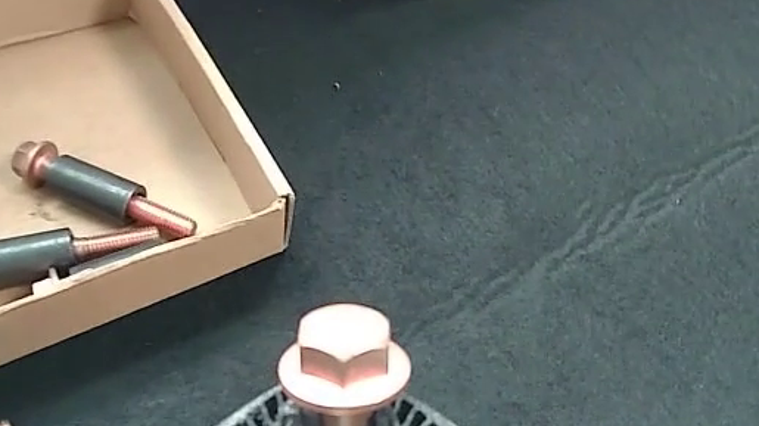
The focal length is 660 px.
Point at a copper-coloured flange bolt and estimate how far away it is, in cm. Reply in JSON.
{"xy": [81, 182], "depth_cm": 26.9}
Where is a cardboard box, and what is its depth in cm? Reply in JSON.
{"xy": [72, 49], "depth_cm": 31.2}
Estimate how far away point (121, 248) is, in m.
0.263
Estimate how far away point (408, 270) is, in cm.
30.2
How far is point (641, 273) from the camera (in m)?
0.328
